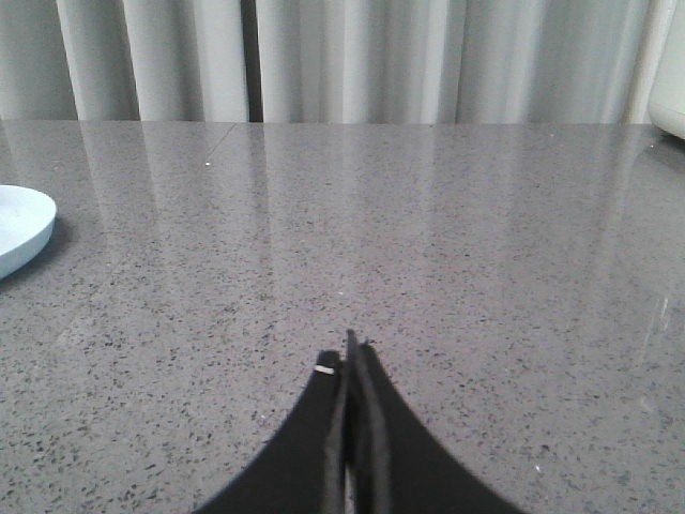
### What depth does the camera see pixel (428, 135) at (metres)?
roughly 0.681 metres

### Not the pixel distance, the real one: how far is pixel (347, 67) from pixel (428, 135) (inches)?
roughly 5.5 inches

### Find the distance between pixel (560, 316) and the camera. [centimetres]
roughly 29.6 centimetres

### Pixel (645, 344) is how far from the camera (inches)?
roughly 10.8 inches

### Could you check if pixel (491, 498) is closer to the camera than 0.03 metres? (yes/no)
no

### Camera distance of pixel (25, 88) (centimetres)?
roughly 73.2 centimetres

